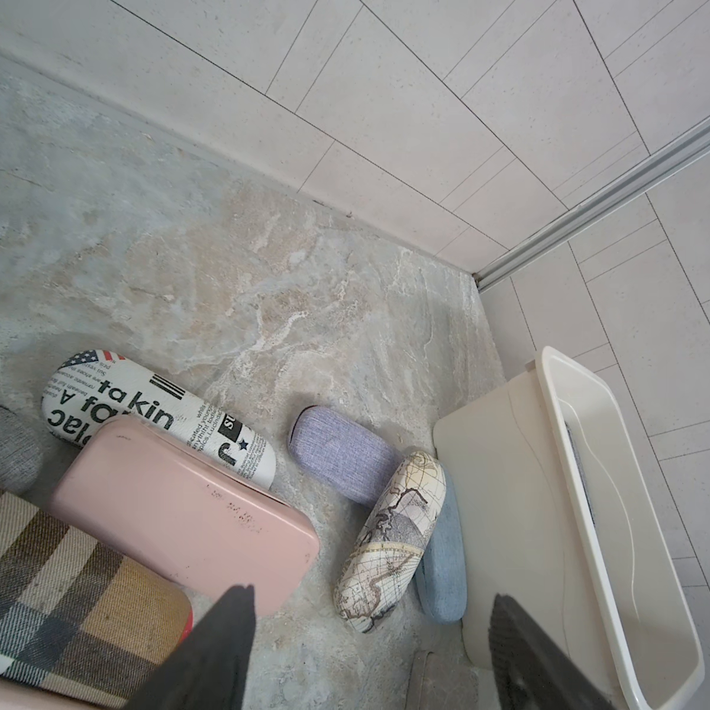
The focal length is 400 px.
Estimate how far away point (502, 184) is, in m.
0.606
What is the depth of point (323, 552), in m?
0.350
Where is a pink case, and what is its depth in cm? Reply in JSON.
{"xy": [193, 521], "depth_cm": 24.8}
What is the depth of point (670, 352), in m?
0.605
